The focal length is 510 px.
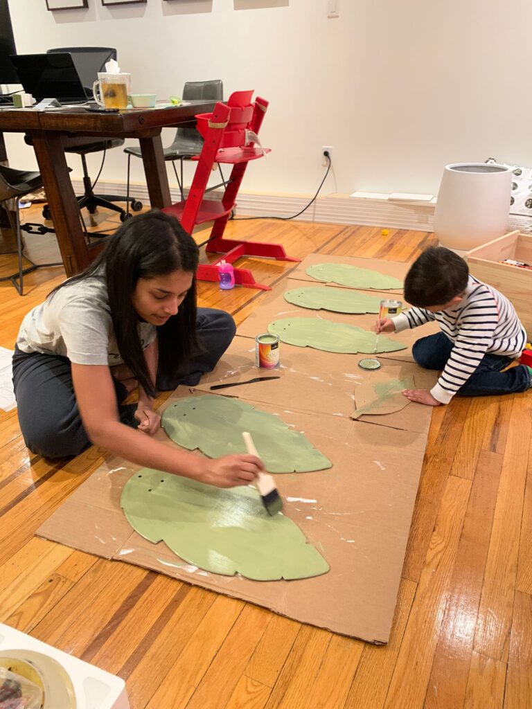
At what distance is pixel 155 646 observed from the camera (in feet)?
3.20

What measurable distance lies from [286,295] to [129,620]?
1.62 m

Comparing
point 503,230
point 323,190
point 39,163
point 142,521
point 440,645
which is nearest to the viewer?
point 440,645

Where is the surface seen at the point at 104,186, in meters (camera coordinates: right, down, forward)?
(-1.33, -1.38, 4.20)

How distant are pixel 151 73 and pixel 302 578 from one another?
3821 mm

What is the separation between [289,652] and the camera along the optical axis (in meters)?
0.96

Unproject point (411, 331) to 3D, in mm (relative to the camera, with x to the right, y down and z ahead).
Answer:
(593, -94, 2084)

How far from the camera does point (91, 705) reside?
77 cm

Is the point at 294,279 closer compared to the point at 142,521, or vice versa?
the point at 142,521

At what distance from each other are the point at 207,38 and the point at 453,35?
1620 mm

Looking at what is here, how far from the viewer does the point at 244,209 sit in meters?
3.77

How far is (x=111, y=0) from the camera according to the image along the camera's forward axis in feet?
12.0

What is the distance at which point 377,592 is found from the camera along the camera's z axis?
3.42 ft

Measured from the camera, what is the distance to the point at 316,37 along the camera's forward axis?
327 centimetres

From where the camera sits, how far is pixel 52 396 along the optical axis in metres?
1.39

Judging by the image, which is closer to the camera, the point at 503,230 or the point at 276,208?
the point at 503,230

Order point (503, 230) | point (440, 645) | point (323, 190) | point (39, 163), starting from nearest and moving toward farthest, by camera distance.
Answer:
point (440, 645)
point (39, 163)
point (503, 230)
point (323, 190)

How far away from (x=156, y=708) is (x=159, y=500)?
1.50 ft

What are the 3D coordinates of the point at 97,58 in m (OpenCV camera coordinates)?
(-1.10, -1.94, 3.35)

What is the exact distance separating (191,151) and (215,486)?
108 inches

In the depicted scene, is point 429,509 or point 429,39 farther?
point 429,39

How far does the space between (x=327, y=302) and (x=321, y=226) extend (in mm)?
1403

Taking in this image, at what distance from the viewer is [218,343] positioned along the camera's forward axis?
70.5 inches
